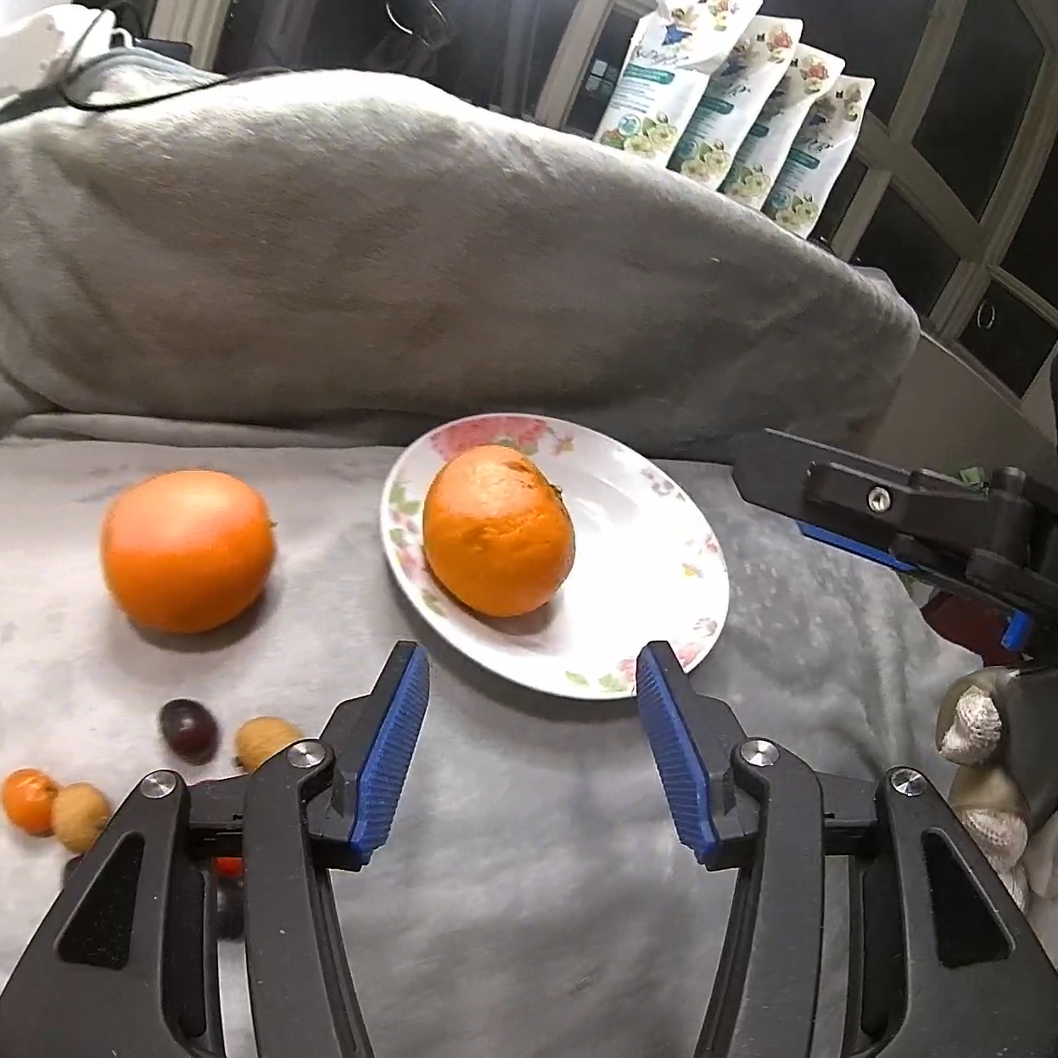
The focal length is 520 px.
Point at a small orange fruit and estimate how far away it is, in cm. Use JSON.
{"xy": [498, 527], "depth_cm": 19.6}
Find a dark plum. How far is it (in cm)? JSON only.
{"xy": [187, 726], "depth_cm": 14.3}
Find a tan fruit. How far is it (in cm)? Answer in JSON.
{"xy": [262, 738], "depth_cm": 14.7}
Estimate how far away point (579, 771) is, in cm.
19.5
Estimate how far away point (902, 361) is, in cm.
36.9
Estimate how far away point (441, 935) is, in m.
0.13
